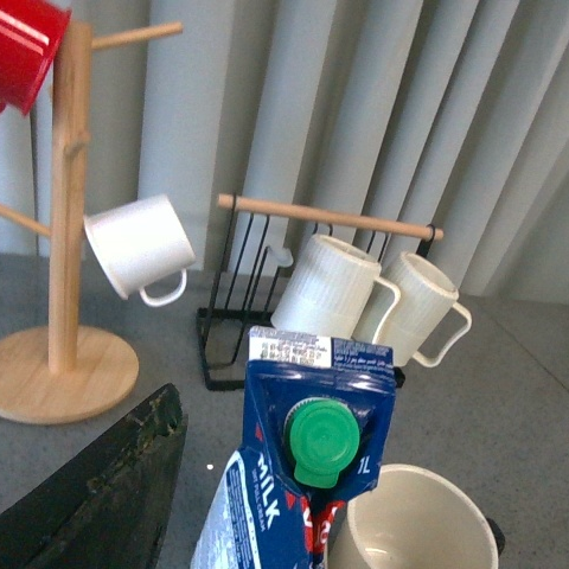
Please report the distance between the lens and the green cap.
18.2 centimeters.
narrower than 5 centimeters, the green cap? (Y/N)
Y.
Need depth of the wooden mug tree from the camera.
40.6 centimeters.
Please estimate how far the small white cup at 138,240 lies from the green cap at 323,427.
25.0 centimeters.
